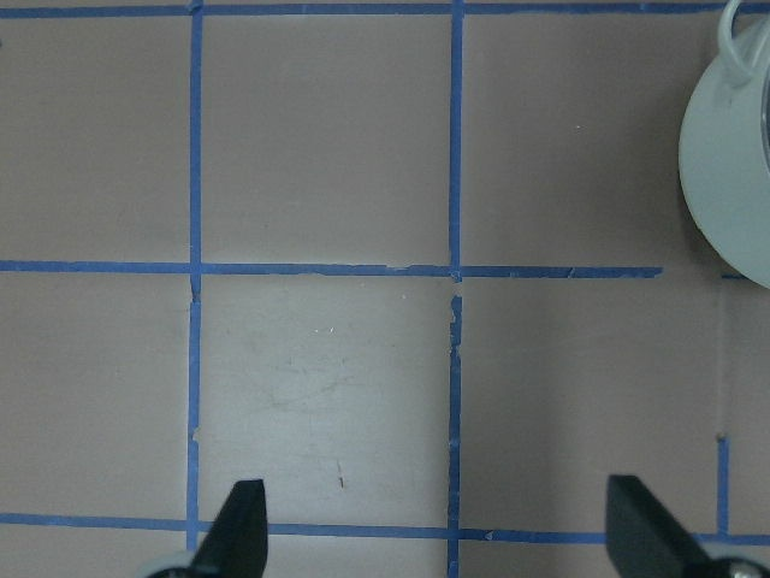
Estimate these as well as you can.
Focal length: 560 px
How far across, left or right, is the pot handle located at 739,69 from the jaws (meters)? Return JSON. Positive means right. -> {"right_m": 0.244}
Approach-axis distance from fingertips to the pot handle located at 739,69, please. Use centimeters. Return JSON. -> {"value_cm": 26.5}
